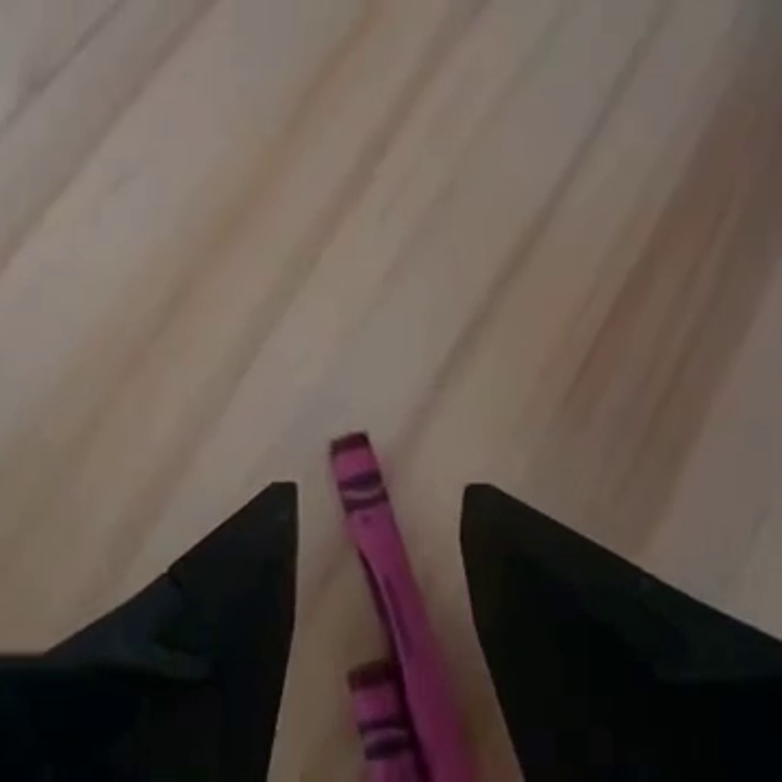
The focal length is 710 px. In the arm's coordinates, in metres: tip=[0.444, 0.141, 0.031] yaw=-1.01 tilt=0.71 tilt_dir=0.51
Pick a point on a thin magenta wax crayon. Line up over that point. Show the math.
Thin magenta wax crayon: at (381, 587)
Spot straight below the gripper: (372, 542)
Error right in the picture ≈ 0.001 m
Error up in the picture ≈ -0.008 m
Picture right, in the arm's axes = (cos(yaw), sin(yaw)) = (cos(-1.01), sin(-1.01)) = (0.532, -0.847)
Picture up, in the arm's axes = (-sin(yaw), cos(yaw)) = (0.847, 0.532)
Move = error right × picture right + error up × picture up = 0.001 × (0.532, -0.847) + (-0.008) × (0.847, 0.532) = (-0.006, -0.005) m
Target = tip + move = (0.444, 0.141) + (-0.006, -0.005) = (0.438, 0.136) m
Distance to move = √((-0.006)² + (-0.005)²) = 0.008 m
Lined up before the move (within 0.02 m)? 0.008 < 0.02, so yes
